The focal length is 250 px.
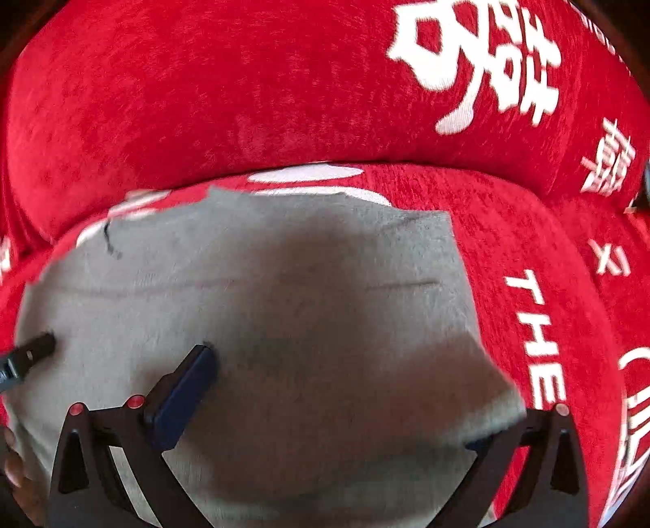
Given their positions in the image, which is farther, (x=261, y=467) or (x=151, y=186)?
(x=151, y=186)

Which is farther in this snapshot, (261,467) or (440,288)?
(440,288)

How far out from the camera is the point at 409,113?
0.484 feet

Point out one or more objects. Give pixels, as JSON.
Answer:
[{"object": "seat", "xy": [536, 337]}]

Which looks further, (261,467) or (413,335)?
(413,335)

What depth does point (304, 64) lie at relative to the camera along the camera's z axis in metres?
0.115

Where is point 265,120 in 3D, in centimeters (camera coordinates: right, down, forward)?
(-3.9, -11.1, 15.0)

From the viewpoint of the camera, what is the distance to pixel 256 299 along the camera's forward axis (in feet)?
0.419

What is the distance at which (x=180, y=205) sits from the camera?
0.616ft

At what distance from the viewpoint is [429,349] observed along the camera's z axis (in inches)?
4.13

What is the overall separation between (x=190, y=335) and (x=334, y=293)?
80 millimetres

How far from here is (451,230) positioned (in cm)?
13.8

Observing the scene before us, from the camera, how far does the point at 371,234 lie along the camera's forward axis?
0.481ft

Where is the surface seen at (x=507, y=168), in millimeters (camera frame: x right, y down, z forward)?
(199, -115, 190)

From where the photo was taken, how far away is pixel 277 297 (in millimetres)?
127

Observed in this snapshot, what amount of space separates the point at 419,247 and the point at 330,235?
0.053 metres

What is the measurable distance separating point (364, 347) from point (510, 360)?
9.0cm

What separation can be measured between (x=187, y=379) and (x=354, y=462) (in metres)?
0.074
